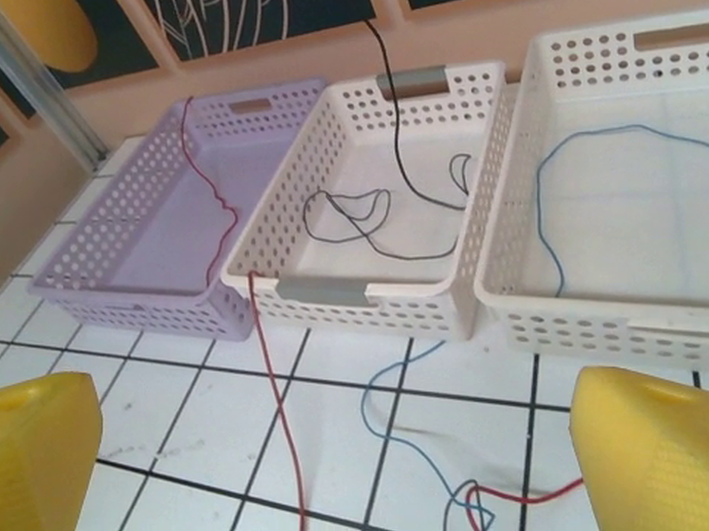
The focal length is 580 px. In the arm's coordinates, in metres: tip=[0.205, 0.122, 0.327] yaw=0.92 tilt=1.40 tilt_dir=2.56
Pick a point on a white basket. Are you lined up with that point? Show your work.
White basket: at (671, 247)
Spot straight below the gripper: below the image
Error right in the image ≈ 0.162 m
Error up in the image ≈ 0.273 m
Image right, in the arm's axes = (cos(yaw), sin(yaw)) = (cos(0.92), sin(0.92)) = (0.606, 0.796)
Image up, in the arm's axes = (-sin(yaw), cos(yaw)) = (-0.796, 0.606)
Move = error right × image right + error up × image up = 0.162 × (0.606, 0.796) + 0.273 × (-0.796, 0.606) = (-0.119, 0.294) m
Target = tip + move = (0.205, 0.122) + (-0.119, 0.294) = (0.086, 0.416) m
Distance to move = √((-0.119)² + 0.294²) = 0.317 m
Lined up (within 0.02 m)? 0.317 ≥ 0.02, so no
